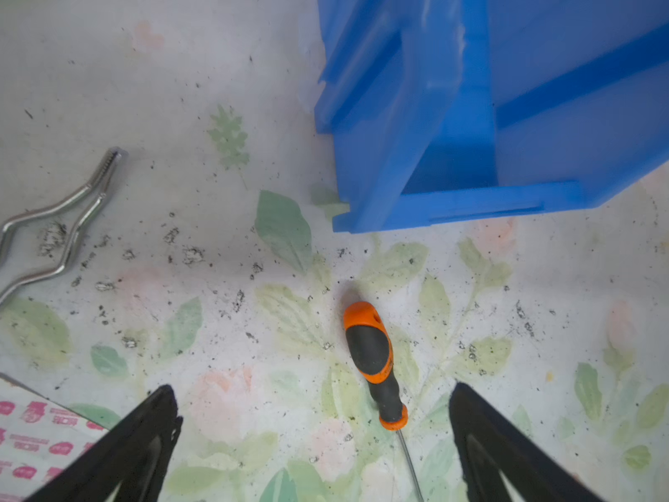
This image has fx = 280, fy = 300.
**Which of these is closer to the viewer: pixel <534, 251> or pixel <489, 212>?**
pixel <489, 212>

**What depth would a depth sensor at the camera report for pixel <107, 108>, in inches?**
~5.7 inches

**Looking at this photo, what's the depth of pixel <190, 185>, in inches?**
~6.3 inches

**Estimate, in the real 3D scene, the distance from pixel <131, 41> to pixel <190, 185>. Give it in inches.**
~3.1 inches

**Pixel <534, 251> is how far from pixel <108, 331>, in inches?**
~11.9 inches

